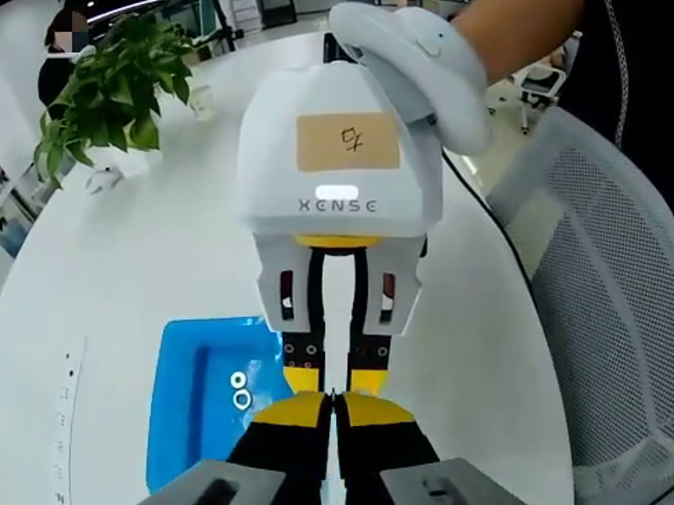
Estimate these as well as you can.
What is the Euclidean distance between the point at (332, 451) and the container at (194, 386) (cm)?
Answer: 14.7 centimeters.
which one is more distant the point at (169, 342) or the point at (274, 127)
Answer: The point at (169, 342).
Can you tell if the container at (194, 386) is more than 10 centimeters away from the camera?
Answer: Yes.
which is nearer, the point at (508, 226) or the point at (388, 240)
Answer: The point at (388, 240).
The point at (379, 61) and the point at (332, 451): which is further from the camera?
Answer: The point at (332, 451).
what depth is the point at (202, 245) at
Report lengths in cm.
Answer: 36.2 centimeters.
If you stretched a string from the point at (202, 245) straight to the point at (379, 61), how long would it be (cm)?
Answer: 35.2 centimeters.
